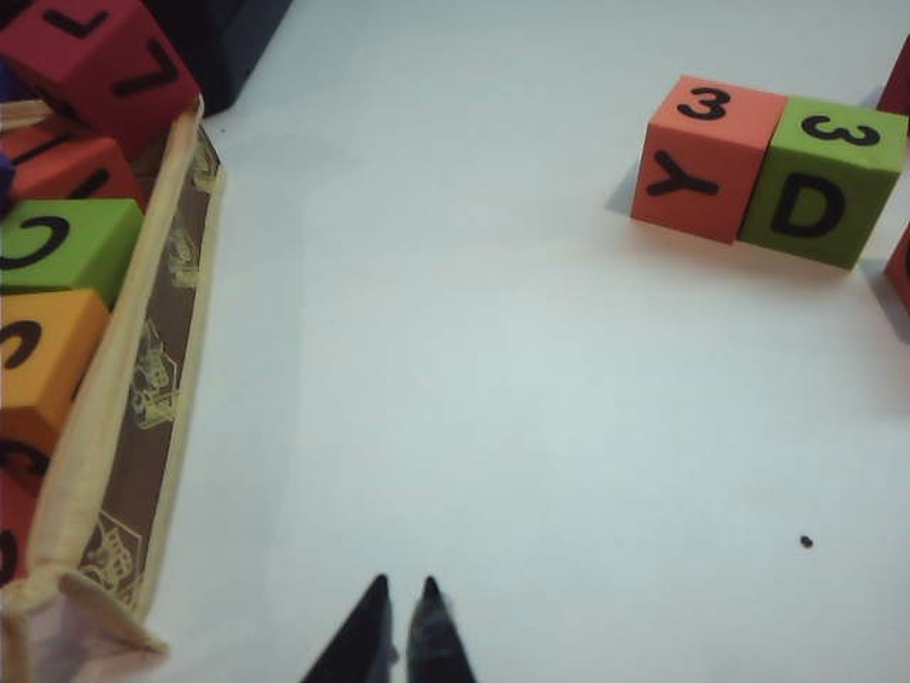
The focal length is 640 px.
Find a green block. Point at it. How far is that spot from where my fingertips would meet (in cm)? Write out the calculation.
Where the fingertips would meet: pixel (404, 602), depth ≈ 9.5 cm
Green block: pixel (829, 174), depth ≈ 26.8 cm
Forward = object depth - fingertip depth = 26.8 - 9.5 = 17.3 cm
Right of the fingertips ≈ 15.9 cm
Down from the fingertips ≈ -10.8 cm
Straight-line distance = √(forward² + right² + down²) = √(17.3² + 15.9² + (-10.8)²) = 25.9 cm
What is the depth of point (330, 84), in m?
0.43
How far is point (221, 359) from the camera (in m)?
0.27
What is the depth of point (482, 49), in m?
0.47
